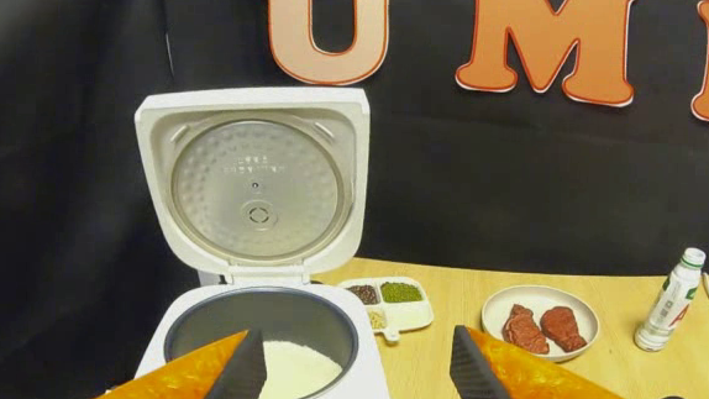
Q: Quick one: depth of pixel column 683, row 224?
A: Estimated at 0.628 m.
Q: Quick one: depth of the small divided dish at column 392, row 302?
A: Estimated at 0.690 m.
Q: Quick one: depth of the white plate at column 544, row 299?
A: Estimated at 0.664 m.
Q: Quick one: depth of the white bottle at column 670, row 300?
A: Estimated at 0.454 m.
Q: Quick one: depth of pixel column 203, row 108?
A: Estimated at 0.364 m.
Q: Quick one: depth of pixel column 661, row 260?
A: Estimated at 0.672 m.
